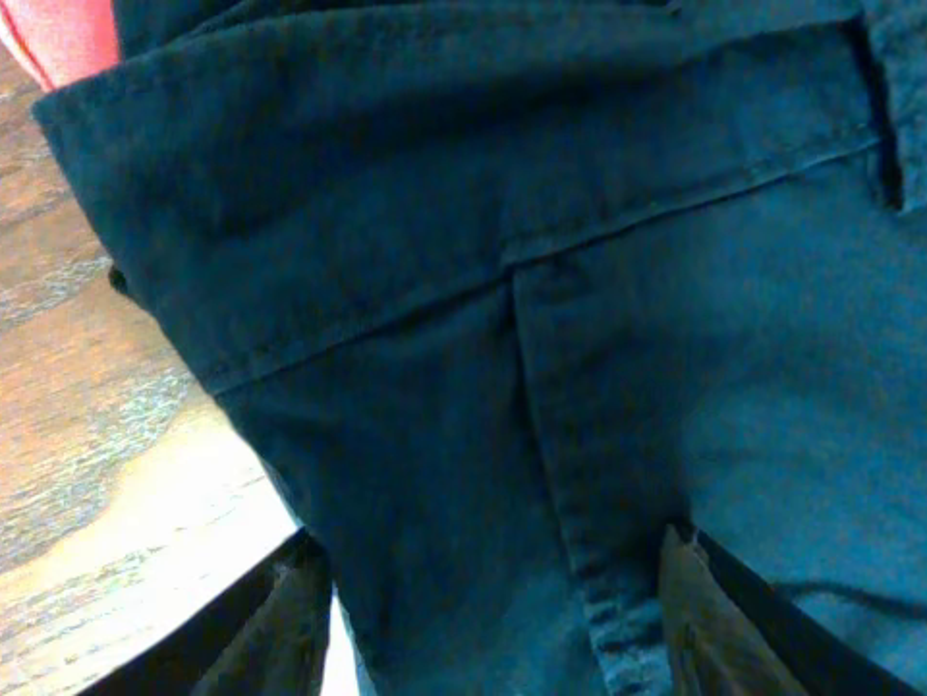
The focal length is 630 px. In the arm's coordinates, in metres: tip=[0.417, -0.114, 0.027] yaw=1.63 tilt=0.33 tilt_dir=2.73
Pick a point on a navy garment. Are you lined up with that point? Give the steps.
Navy garment: at (597, 269)
Where the gripper would land: (489, 575)
Gap right in the picture ≈ 0.013 m
Gap up in the picture ≈ 0.045 m
Picture right, in the arm's axes = (cos(yaw), sin(yaw)) = (cos(1.63), sin(1.63)) = (-0.059, 0.998)
Picture up, in the arm's axes = (-sin(yaw), cos(yaw)) = (-0.998, -0.059)
Move = gap right · picture right + gap up · picture up = 0.013 · (-0.059, 0.998) + 0.045 · (-0.998, -0.059) = (-0.046, 0.010) m
New position = tip + move = (0.417, -0.114) + (-0.046, 0.010) = (0.371, -0.104) m
Distance to move = √((-0.046)² + 0.010²) = 0.047 m
Lined up (within 0.02 m)? 0.047 ≥ 0.02, so no
